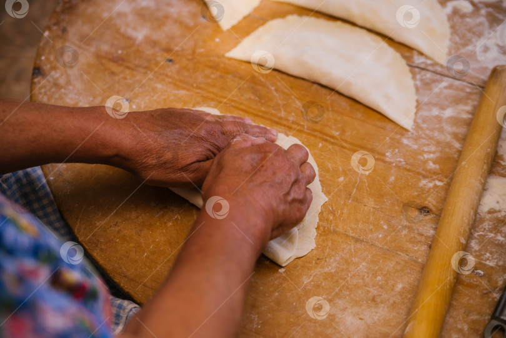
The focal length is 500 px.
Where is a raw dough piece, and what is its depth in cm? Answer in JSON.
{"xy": [338, 62], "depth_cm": 49.7}
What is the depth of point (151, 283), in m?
0.38
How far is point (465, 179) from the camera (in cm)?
41.4
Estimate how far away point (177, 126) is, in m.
0.42
